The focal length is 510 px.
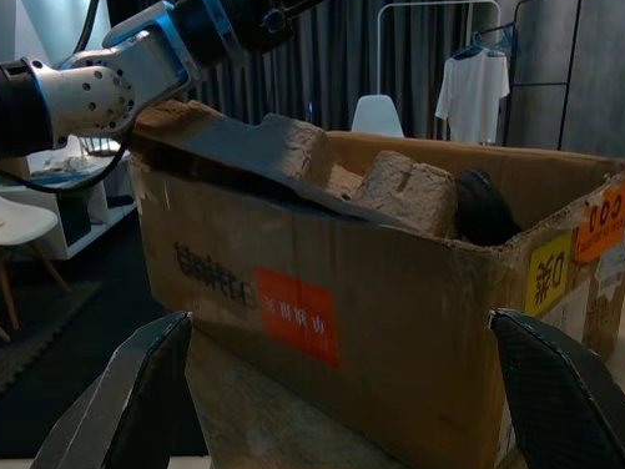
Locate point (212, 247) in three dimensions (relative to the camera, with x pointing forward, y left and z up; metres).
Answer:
(0.411, 0.082, -0.011)

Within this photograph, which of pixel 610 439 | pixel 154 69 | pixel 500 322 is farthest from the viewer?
pixel 154 69

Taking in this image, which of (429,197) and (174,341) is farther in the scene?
(429,197)

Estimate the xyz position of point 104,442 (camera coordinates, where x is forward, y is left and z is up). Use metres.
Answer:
(0.066, 0.028, -0.028)

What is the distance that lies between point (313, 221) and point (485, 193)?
121 mm

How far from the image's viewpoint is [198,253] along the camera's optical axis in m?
0.43

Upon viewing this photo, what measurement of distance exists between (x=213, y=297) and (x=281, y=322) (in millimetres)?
97

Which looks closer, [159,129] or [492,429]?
[492,429]

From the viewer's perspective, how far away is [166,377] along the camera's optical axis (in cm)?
8.7

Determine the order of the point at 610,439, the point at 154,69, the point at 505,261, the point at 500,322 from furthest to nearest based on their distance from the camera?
the point at 154,69
the point at 505,261
the point at 500,322
the point at 610,439

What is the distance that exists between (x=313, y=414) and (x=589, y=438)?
0.32 meters

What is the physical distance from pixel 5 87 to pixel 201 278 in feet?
0.70

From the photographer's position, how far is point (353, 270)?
0.998 feet

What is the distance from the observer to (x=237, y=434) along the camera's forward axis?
0.36 metres

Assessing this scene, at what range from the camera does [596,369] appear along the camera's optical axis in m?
0.08

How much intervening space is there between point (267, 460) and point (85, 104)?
26.7 cm

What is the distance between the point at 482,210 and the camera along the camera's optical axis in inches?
13.52

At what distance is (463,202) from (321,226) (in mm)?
100

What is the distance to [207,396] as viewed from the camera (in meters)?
0.40

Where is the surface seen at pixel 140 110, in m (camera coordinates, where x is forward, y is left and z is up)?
(0.357, 0.122, 0.088)

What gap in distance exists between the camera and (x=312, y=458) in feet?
1.11

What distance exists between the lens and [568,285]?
299mm

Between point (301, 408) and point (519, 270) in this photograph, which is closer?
point (519, 270)
